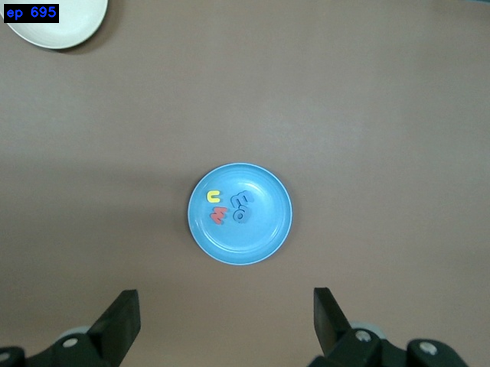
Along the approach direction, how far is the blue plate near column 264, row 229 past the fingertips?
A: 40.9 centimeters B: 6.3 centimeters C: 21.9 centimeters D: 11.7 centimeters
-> A: 40.9 centimeters
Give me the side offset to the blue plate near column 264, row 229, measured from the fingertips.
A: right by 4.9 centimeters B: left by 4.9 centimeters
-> A: right by 4.9 centimeters
